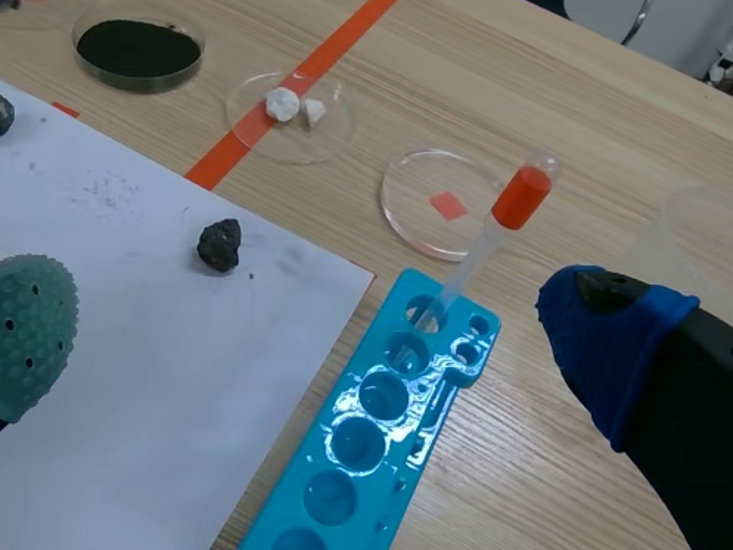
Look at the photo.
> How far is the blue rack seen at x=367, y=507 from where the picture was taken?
Close to 25.0 centimetres.
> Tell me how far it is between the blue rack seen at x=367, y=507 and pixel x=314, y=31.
36.4 centimetres
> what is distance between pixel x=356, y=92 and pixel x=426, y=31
Around 11.0 centimetres, point to point.
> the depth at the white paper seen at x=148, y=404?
About 27.5 centimetres.
